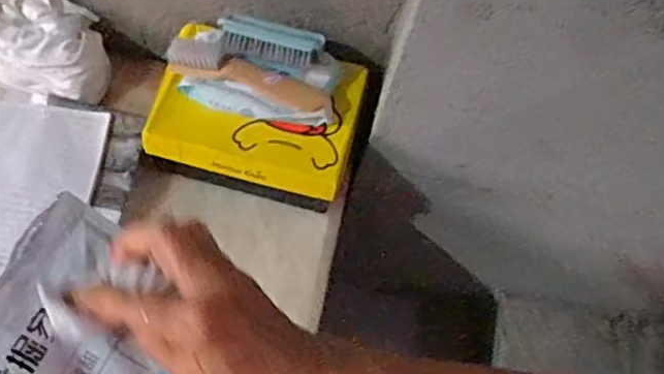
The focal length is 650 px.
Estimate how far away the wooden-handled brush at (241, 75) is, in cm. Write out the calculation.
Opposite edges: (167, 50), (331, 98)
Physical size across the view: about 21.2 cm
Size in pixels = sqrt((331 - 167)^2 + (98 - 50)^2) = 171 px
Depth = focal length * physical size / size in pixels = 650 * 21.2 / 171 = 80.6 cm
